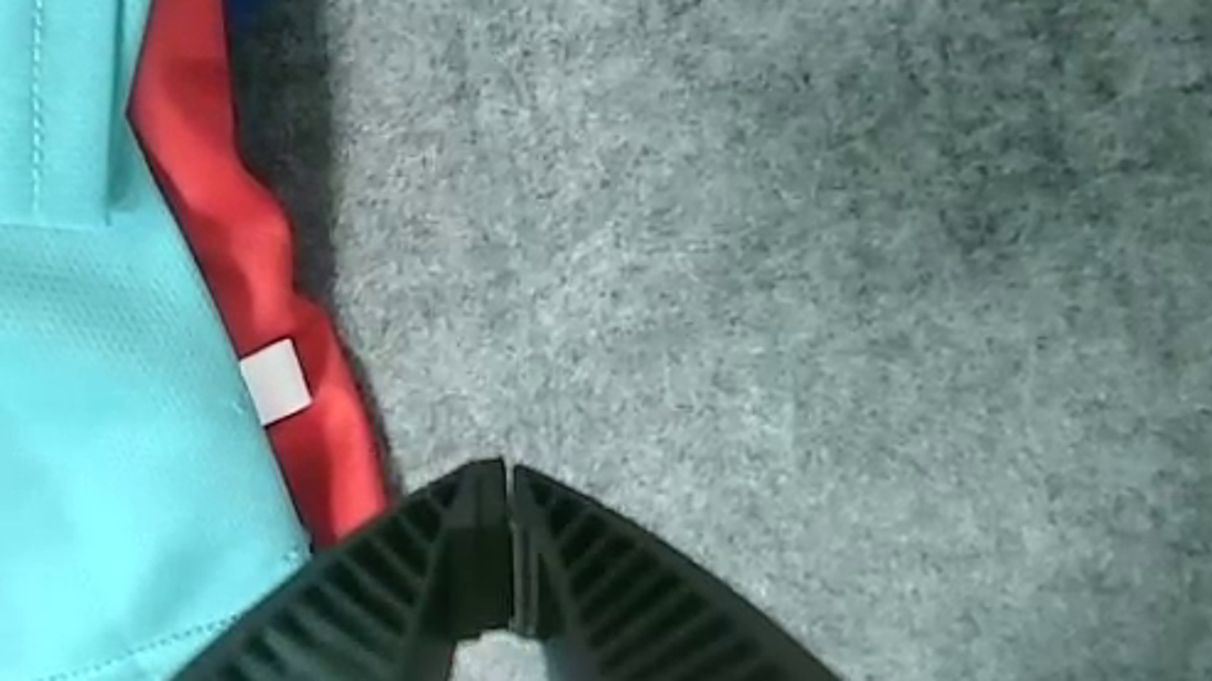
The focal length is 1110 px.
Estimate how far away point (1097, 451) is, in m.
0.188
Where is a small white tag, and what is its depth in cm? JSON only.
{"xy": [276, 379], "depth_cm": 20.3}
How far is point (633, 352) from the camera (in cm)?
20.5
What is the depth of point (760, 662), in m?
0.095
